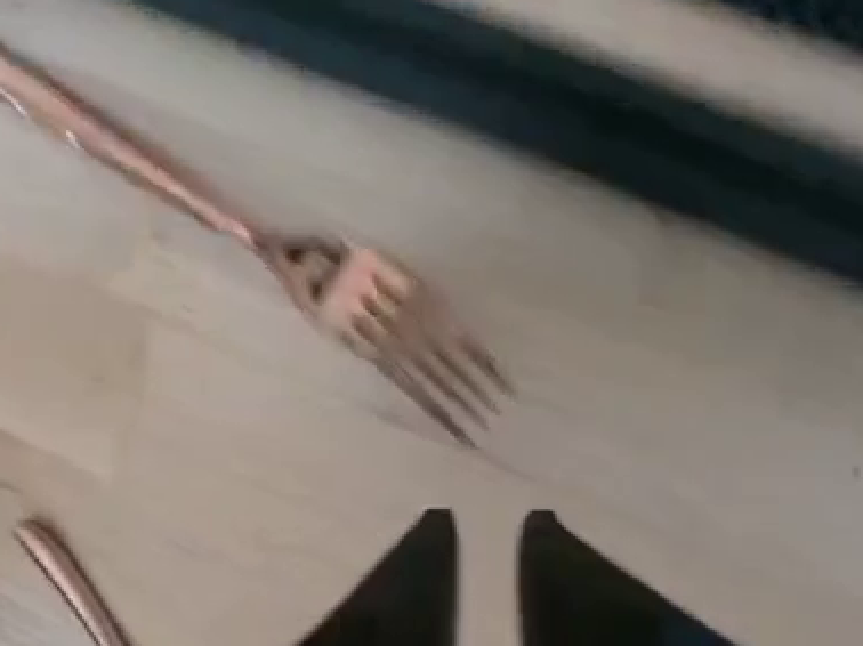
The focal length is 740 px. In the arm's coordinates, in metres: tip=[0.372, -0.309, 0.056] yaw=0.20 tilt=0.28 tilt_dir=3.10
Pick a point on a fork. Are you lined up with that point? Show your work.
Fork: pixel (359, 297)
Where the gripper would land: (533, 419)
Gap right in the image ≈ -0.039 m
Gap up in the image ≈ 0.025 m
Image right, in the arm's axes = (cos(yaw), sin(yaw)) = (cos(0.20), sin(0.20)) = (0.980, 0.199)
Image up, in the arm's axes = (-sin(yaw), cos(yaw)) = (-0.199, 0.980)
Move = gap right × image right + gap up × image up = -0.039 × (0.980, 0.199) + 0.025 × (-0.199, 0.980) = (-0.043, 0.017) m
Target = tip + move = (0.372, -0.309) + (-0.043, 0.017) = (0.329, -0.292) m
Distance to move = √((-0.043)² + 0.017²) = 0.046 m
Lined up (within 0.02 m)? 0.046 ≥ 0.02, so no
